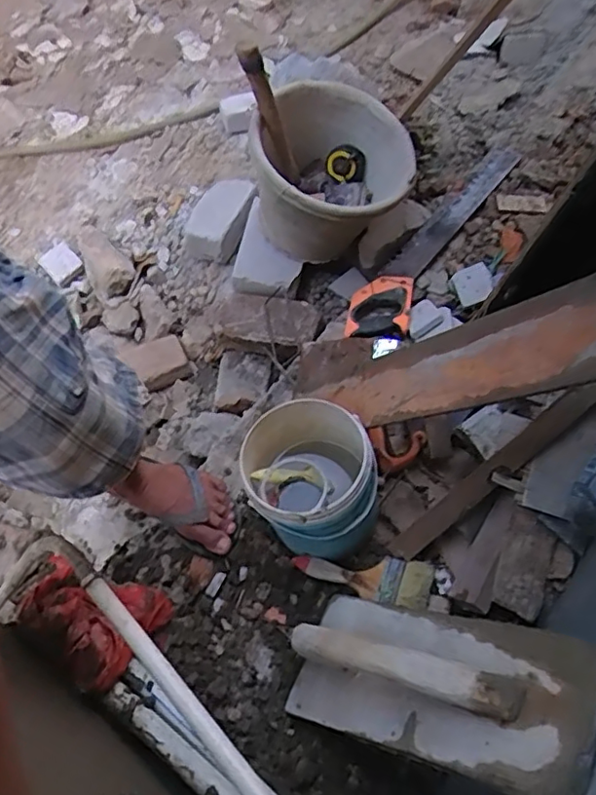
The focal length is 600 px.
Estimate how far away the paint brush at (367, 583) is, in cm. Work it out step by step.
Edge pixels: (292, 563), (432, 586)
Real size parallel to the image plane ≈ 20.6 cm
Size in the image = sqrt((432 - 292)^2 + (586 - 563)^2) = 142 px
Distance = focal length * real size / size in the image = 600 * 20.6 / 142 = 87.0 cm
